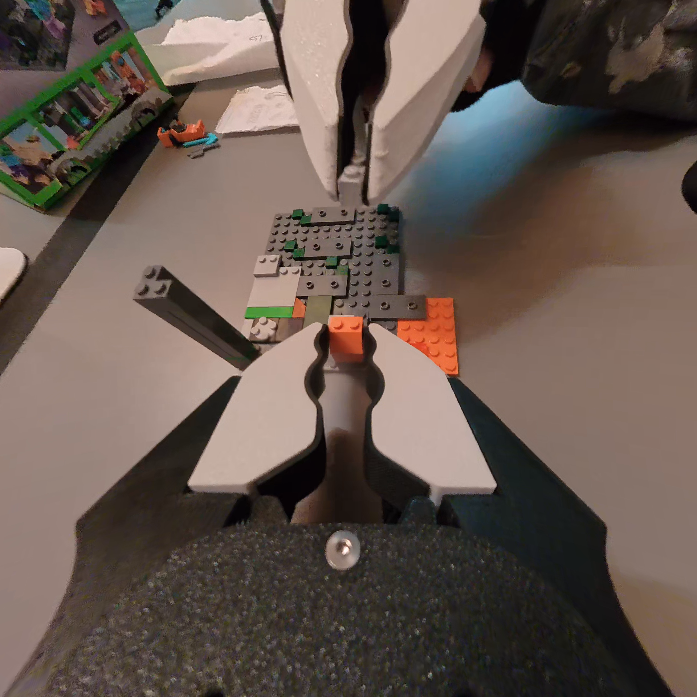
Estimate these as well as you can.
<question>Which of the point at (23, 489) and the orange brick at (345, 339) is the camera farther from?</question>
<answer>point at (23, 489)</answer>
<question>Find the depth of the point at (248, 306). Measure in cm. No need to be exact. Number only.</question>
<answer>19</answer>
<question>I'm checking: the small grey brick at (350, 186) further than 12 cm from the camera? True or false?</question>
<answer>False</answer>
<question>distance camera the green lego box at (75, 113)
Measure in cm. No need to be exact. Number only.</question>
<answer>27</answer>
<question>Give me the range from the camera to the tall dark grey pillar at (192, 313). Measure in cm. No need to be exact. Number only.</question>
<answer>12</answer>
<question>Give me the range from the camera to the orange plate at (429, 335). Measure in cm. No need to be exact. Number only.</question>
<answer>17</answer>
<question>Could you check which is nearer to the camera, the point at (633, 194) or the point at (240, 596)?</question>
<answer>point at (240, 596)</answer>
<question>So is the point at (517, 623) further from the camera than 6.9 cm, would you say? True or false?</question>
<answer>False</answer>
